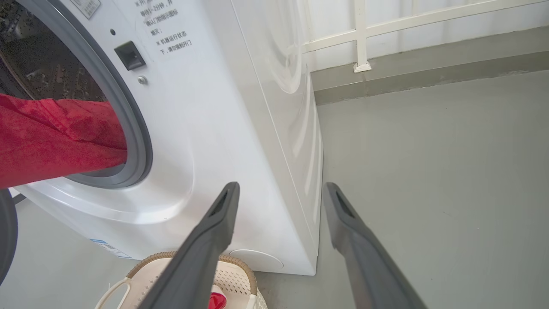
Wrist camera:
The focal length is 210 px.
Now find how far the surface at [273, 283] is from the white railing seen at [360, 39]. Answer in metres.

0.978m

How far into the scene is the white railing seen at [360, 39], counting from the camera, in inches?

35.5in

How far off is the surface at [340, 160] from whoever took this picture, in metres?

0.672m

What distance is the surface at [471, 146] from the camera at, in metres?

0.560m

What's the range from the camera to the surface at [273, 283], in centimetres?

44.5cm

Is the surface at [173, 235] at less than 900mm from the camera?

yes

